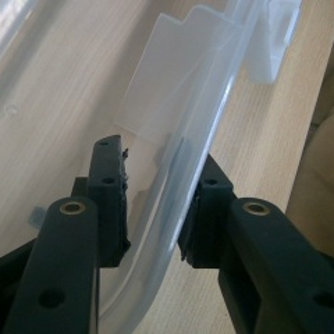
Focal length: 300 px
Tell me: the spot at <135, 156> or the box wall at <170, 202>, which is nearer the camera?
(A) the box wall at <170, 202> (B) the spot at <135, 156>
A
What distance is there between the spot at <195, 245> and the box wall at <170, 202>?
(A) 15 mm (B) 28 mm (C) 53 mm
A
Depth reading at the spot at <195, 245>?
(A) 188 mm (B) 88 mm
B
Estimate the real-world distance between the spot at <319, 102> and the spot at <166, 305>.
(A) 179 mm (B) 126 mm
A
